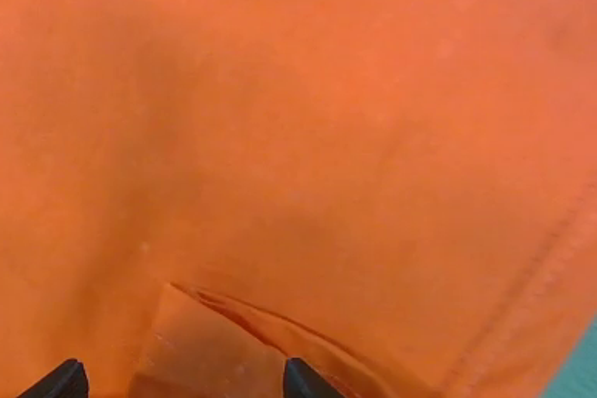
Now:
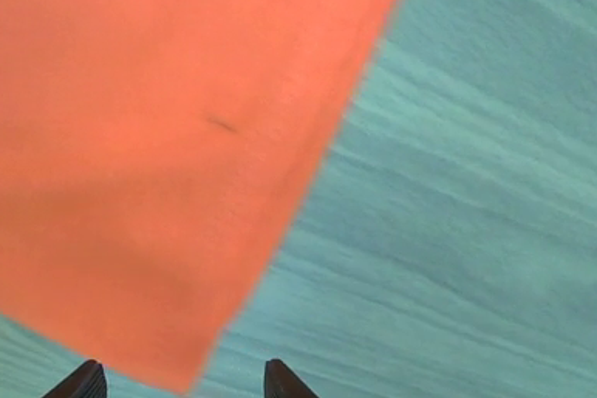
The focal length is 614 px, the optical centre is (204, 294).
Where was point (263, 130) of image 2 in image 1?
out of view
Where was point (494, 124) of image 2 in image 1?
out of view
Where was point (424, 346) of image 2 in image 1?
out of view
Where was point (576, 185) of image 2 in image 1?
out of view
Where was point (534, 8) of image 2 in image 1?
out of view
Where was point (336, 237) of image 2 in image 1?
out of view
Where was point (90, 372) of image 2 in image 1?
on the gripper
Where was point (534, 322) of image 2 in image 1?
out of view
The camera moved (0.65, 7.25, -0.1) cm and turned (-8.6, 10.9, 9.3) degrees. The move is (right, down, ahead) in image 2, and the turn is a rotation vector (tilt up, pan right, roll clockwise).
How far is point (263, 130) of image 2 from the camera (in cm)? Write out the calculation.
In image 1: out of view, so can't triangulate
Depth by eye ≈ 19.9 cm
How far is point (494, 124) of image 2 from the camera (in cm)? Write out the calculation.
In image 1: out of view, so can't triangulate
Depth by eye ≈ 21.4 cm
